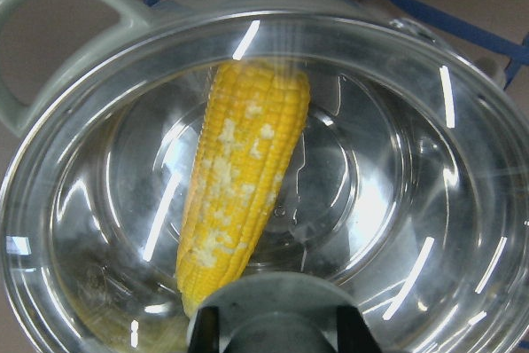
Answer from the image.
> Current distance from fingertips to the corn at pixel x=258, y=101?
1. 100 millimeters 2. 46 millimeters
1. 100 millimeters
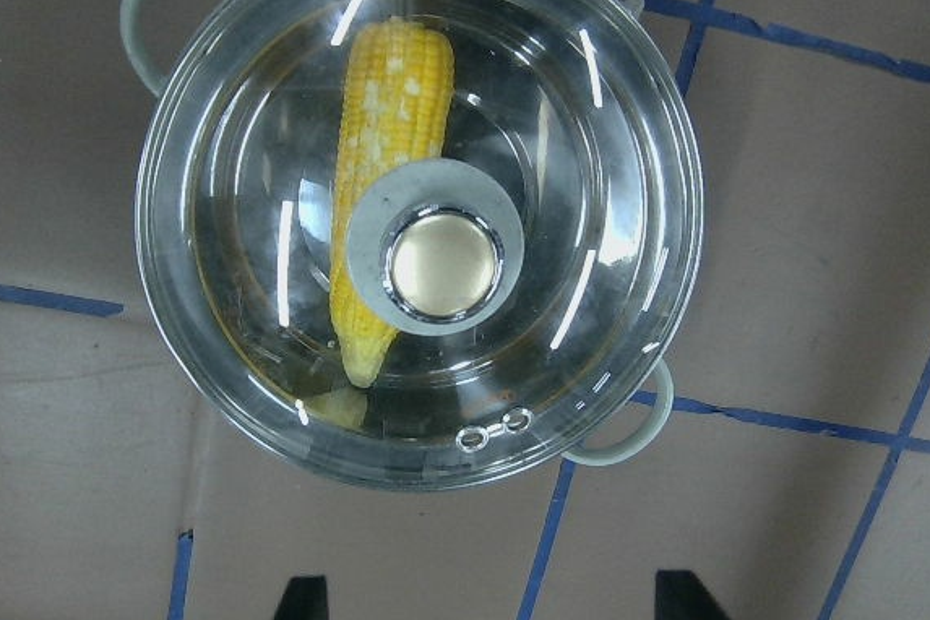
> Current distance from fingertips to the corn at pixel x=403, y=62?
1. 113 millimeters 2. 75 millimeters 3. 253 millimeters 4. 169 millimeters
3. 253 millimeters
